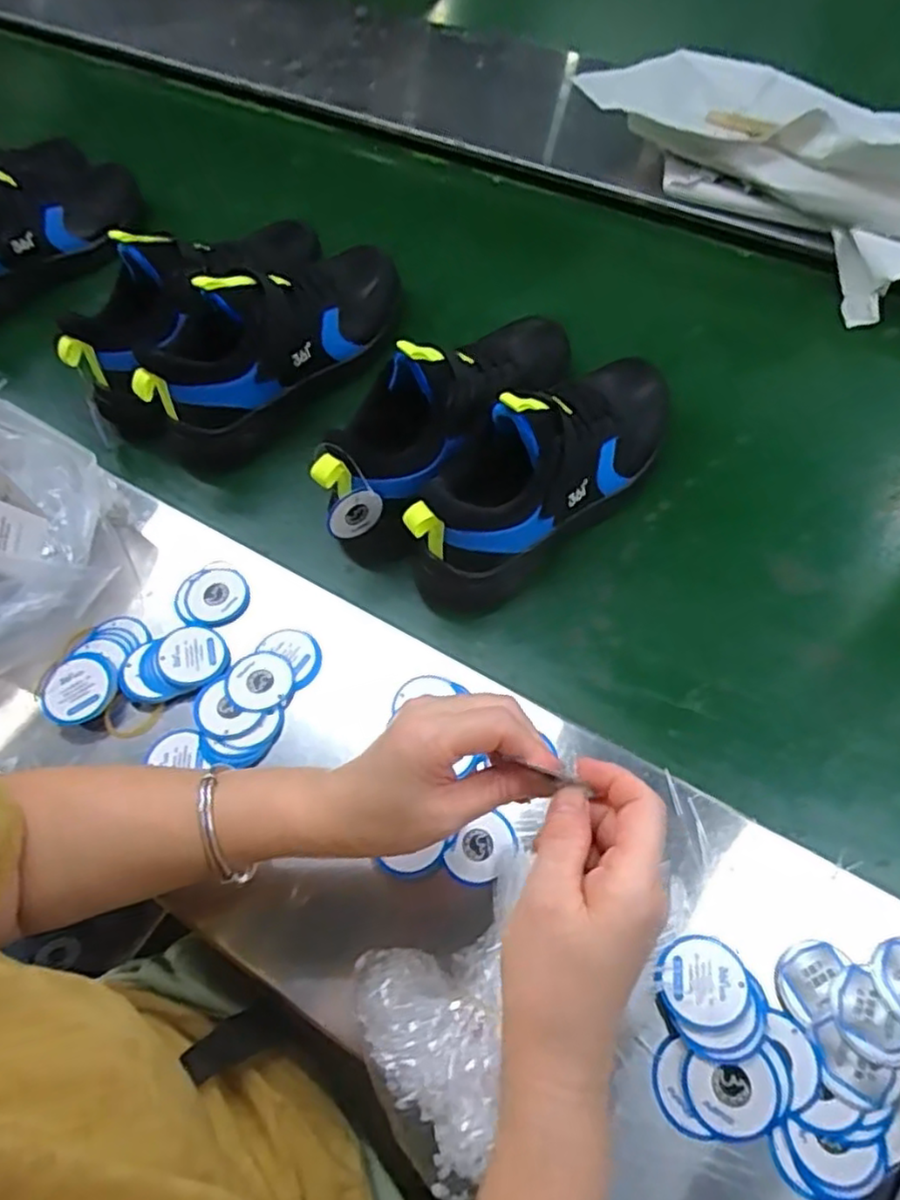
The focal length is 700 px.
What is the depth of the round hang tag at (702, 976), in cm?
39.5
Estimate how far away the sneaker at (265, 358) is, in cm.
62.2
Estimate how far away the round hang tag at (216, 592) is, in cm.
53.7
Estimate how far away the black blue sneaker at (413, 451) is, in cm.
57.5
